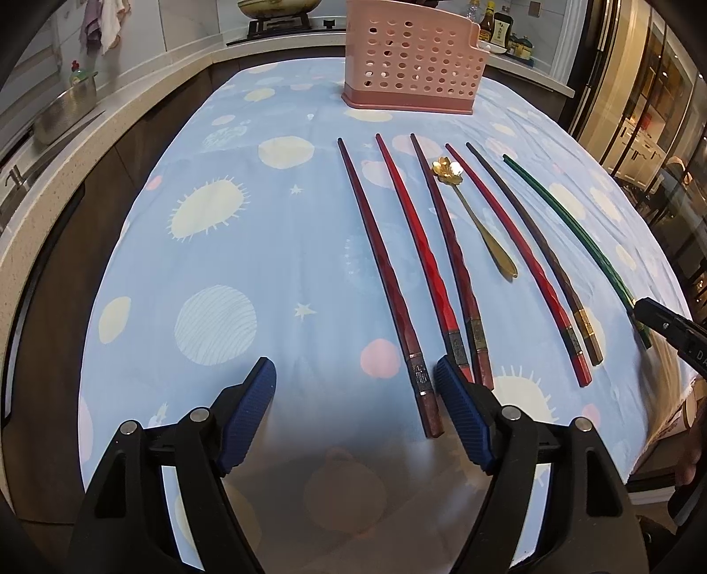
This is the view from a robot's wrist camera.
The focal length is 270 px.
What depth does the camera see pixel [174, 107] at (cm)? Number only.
39.8
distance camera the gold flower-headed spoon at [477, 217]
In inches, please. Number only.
7.2
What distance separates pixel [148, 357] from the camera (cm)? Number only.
11.5
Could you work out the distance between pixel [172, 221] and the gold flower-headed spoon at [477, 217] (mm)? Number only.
230
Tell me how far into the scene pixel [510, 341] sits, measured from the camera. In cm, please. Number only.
13.1
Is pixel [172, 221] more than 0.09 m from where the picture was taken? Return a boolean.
True
